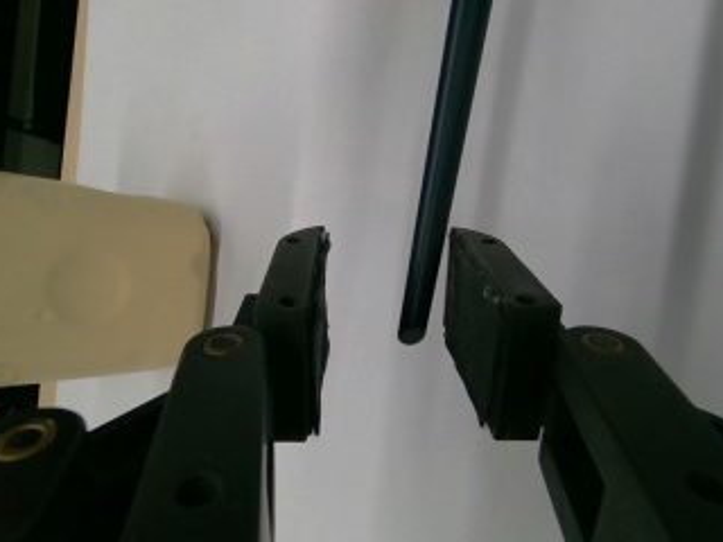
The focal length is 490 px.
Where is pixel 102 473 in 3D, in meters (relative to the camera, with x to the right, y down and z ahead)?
(-0.034, 0.027, 0.064)

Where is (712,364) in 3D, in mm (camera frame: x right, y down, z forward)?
(84, 22, 117)

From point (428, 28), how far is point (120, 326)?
17.2 centimetres

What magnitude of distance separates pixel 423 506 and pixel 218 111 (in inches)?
8.30

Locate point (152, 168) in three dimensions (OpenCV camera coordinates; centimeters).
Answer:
(-12.9, -6.3, 29.8)

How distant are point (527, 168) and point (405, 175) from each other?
45 mm

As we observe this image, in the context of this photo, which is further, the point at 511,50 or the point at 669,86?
the point at 511,50

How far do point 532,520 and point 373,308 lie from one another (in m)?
0.085

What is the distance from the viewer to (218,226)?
0.251 meters

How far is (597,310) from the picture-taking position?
0.134 metres

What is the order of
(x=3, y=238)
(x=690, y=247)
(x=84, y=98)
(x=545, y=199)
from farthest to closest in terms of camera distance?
(x=84, y=98) > (x=3, y=238) > (x=545, y=199) > (x=690, y=247)

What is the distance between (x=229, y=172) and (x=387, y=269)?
113 millimetres

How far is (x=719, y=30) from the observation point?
0.392ft

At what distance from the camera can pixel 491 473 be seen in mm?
151

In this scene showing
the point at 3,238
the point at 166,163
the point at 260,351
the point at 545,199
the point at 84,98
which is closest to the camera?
the point at 260,351

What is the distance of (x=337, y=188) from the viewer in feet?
0.650

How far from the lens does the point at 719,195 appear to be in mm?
118

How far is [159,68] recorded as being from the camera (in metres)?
0.299

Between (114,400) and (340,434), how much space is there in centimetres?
20.3

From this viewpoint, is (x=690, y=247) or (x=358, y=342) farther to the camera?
(x=358, y=342)

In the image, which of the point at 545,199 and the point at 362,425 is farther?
the point at 362,425

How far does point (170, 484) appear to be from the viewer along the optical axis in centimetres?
5.0

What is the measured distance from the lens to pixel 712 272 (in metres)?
0.118
